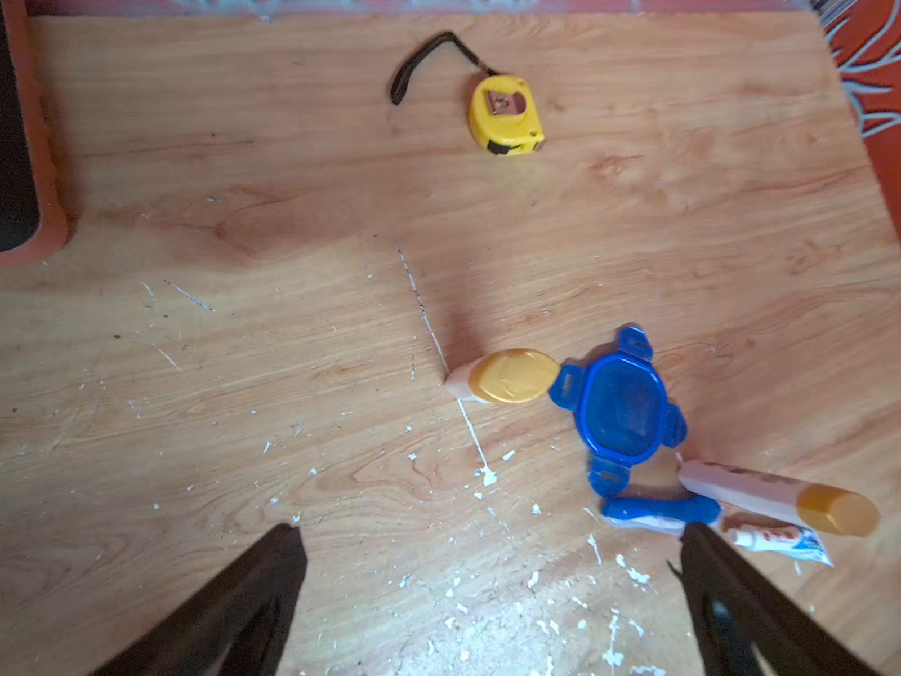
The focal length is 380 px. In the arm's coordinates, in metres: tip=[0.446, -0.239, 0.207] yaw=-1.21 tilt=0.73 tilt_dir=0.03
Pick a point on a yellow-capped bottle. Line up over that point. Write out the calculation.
Yellow-capped bottle: pixel (509, 376)
Spot straight below the gripper: (419, 459)
Gap right in the picture ≈ 0.028 m
Gap up in the picture ≈ 0.045 m
Picture right, in the arm's axes = (cos(yaw), sin(yaw)) = (cos(-1.21), sin(-1.21)) = (0.353, -0.936)
Picture up, in the arm's axes = (-sin(yaw), cos(yaw)) = (0.936, 0.353)
Move = gap right × picture right + gap up × picture up = 0.028 × (0.353, -0.936) + 0.045 × (0.936, 0.353) = (0.052, -0.010) m
New position = tip + move = (0.446, -0.239) + (0.052, -0.010) = (0.498, -0.249) m
Length of the move = √(0.052² + (-0.010)²) = 0.053 m
Lined up to begin with (within 0.02 m)? 0.053 ≥ 0.02, so no
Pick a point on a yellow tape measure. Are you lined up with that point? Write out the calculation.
Yellow tape measure: pixel (505, 125)
Spot straight below the gripper: (419, 459)
Gap right in the picture ≈ 0.056 m
Gap up in the picture ≈ 0.243 m
Picture right, in the arm's axes = (cos(yaw), sin(yaw)) = (cos(-1.21), sin(-1.21)) = (0.353, -0.936)
Picture up, in the arm's axes = (-sin(yaw), cos(yaw)) = (0.936, 0.353)
Move = gap right × picture right + gap up × picture up = 0.056 × (0.353, -0.936) + 0.243 × (0.936, 0.353) = (0.247, 0.033) m
New position = tip + move = (0.446, -0.239) + (0.247, 0.033) = (0.693, -0.206) m
Length of the move = √(0.247² + 0.033²) = 0.249 m
Lined up (within 0.02 m)? 0.249 ≥ 0.02, so no
